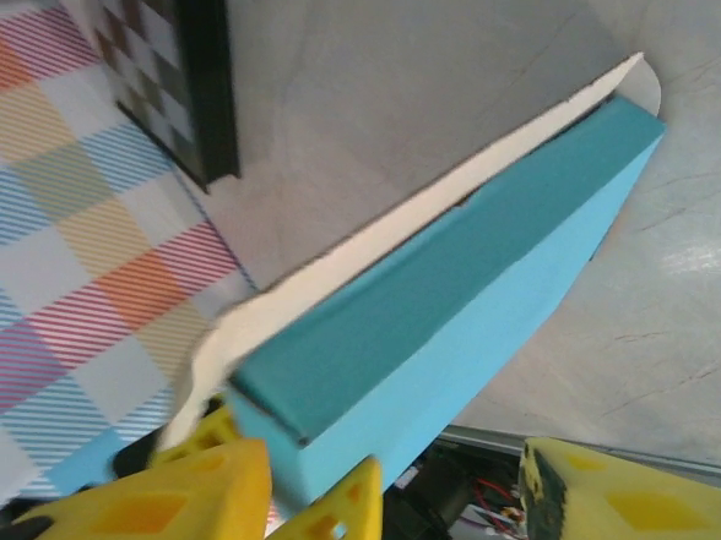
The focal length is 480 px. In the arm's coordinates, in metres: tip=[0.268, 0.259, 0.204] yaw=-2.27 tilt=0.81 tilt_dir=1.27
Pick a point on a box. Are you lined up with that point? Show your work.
Box: pixel (491, 270)
Going straight down, the gripper lands at: (720, 132)
Error right in the image ≈ -0.024 m
Error up in the image ≈ -0.009 m
Image right, in the arm's axes = (cos(yaw), sin(yaw)) = (cos(-2.27), sin(-2.27)) = (-0.644, -0.765)
Image up, in the arm's axes = (-sin(yaw), cos(yaw)) = (0.765, -0.644)
Move = error right × image right + error up × image up = -0.024 × (-0.644, -0.765) + (-0.009) × (0.765, -0.644) = (0.009, 0.024) m
Goal = tip + move = (0.268, 0.259) + (0.009, 0.024) = (0.277, 0.283) m
Distance to move = √(0.009² + 0.024²) = 0.026 m
Lined up (within 0.02 m)? 0.026 ≥ 0.02, so no
